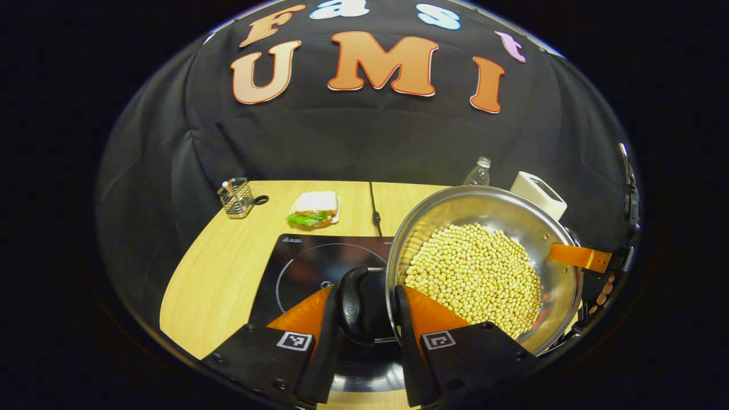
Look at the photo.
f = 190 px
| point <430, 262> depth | 200 mm. |
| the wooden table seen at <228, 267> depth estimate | 306 mm. |
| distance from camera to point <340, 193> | 602 mm. |
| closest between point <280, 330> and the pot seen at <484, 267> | Point <280, 330>. |
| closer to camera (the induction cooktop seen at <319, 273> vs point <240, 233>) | The induction cooktop seen at <319, 273>. |
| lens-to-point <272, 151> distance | 631 mm. |
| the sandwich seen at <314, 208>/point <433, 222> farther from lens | The sandwich seen at <314, 208>. |
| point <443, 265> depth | 197 mm. |
